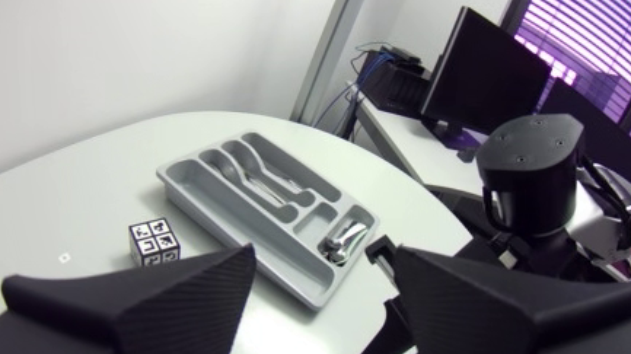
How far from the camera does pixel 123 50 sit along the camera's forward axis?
586mm

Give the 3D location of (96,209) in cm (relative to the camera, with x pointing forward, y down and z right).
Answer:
(47.6, 5.6, -37.5)

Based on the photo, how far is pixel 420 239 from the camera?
2.375ft

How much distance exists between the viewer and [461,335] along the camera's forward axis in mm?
62

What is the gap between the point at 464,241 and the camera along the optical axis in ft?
2.555

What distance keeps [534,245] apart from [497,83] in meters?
1.264

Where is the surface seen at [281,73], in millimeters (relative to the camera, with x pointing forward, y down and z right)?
(1193, -387, -127)

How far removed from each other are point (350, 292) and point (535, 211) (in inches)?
16.78

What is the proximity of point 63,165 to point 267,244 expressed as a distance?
1.435ft

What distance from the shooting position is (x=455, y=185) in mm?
1035

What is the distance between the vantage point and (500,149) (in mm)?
165

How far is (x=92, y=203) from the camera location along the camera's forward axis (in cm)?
48.1

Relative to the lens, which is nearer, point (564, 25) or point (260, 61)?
point (260, 61)

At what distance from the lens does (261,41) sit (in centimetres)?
98.2

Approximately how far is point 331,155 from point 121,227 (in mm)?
584

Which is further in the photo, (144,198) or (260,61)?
(260,61)

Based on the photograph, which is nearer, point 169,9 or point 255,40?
point 169,9
